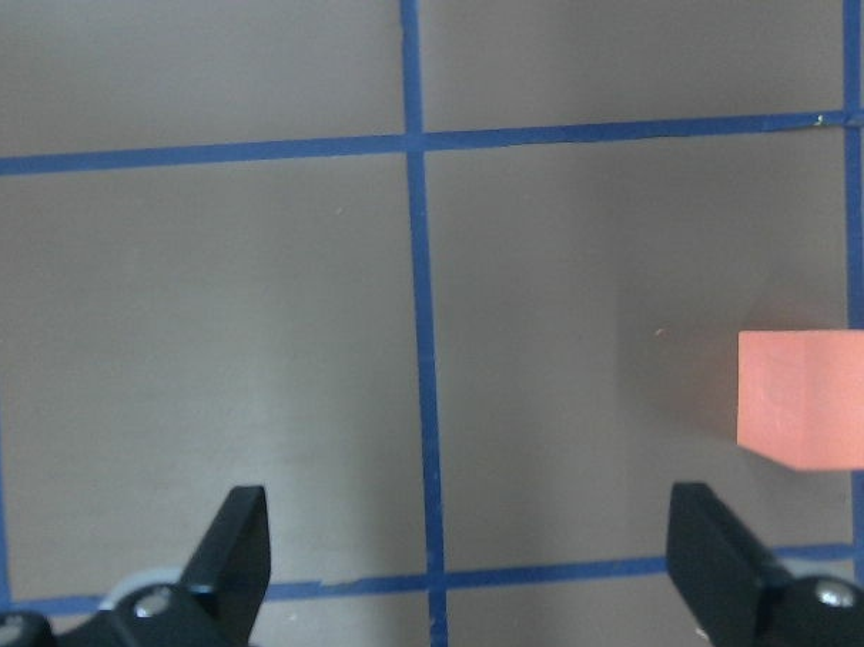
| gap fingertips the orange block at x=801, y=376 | 23.3 cm |
